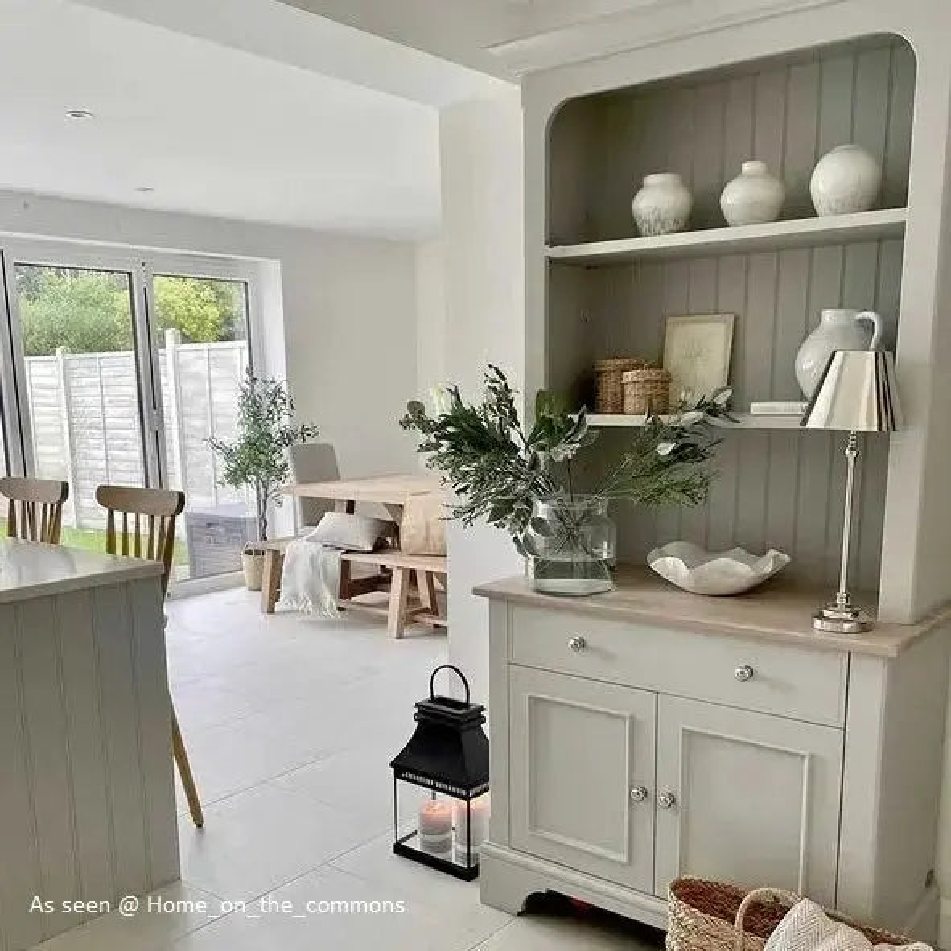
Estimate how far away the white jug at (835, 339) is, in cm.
186.4
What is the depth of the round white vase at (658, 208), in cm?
208.4
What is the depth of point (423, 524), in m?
4.598
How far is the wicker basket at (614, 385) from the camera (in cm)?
221.3
